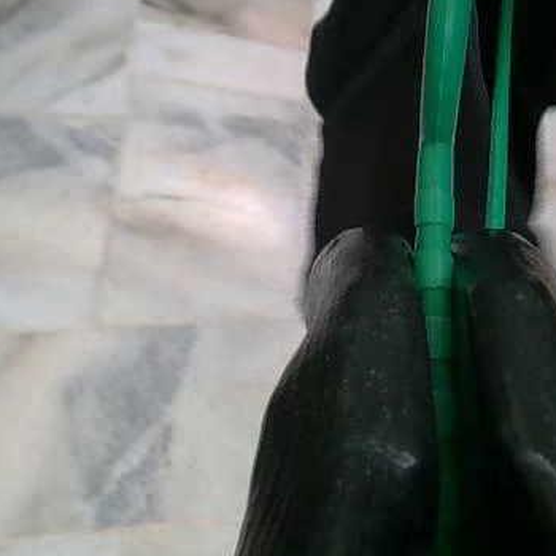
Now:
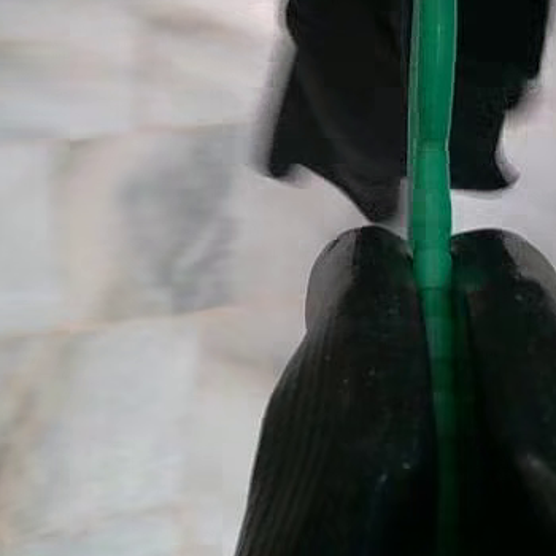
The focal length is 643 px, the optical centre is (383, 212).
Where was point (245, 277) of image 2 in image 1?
[180, 489]
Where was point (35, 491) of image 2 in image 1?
out of view
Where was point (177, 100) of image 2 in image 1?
[134, 300]
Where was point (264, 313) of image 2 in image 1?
[196, 532]
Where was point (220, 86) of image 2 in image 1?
[179, 289]
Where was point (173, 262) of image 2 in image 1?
[106, 470]
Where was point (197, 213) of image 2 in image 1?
[139, 417]
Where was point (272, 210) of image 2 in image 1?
[217, 417]
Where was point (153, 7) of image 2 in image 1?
[124, 210]
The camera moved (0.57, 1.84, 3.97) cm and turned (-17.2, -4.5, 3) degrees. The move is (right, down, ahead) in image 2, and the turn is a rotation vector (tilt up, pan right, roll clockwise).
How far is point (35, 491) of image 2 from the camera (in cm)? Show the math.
Match in image 1: out of view, so can't triangulate
Depth ≈ 79.1 cm
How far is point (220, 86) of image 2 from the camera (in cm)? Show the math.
Match in image 1: (179, 289)
Lens distortion: small
Corrected for the turn = (179, 289) rotated by (17.2, 4.5, -3) degrees = (232, 104)
Disparity in y = 104 - 86 = 18 px
Pixels from centre = 104 - 212 = -108 px
Depth = (focal length * move down - pixels from centre * move ahead) / disparity = (643 * 1.84 - (-108) * 3.97) / 18 = (1183.12 - (-428.76)) / 18 = 1611.88 / 18 = 89.5 cm
